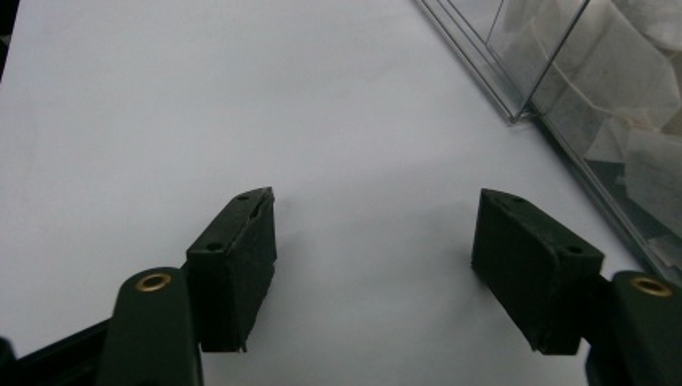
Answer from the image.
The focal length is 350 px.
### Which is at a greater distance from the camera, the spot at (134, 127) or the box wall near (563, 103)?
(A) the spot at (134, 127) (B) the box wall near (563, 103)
A

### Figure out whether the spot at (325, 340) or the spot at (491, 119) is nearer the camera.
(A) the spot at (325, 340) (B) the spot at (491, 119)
A

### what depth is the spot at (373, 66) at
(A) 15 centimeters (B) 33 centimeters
A

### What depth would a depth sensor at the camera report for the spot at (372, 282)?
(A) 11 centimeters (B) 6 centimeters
A

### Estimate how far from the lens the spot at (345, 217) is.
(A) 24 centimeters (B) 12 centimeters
B

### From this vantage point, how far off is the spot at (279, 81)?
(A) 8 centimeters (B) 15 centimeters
B

